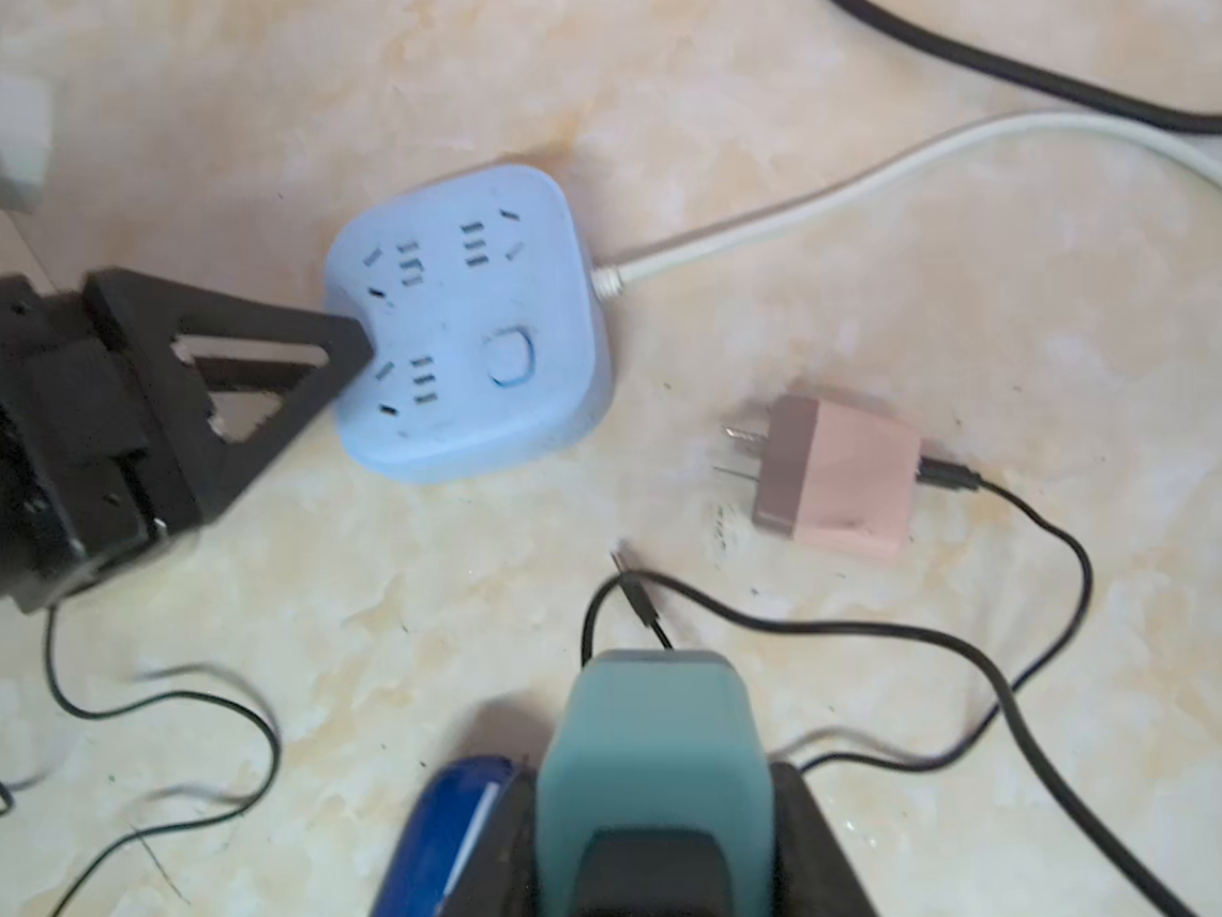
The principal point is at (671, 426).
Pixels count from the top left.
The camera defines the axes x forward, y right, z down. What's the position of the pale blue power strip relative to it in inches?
(9.9, -2.5, -0.8)
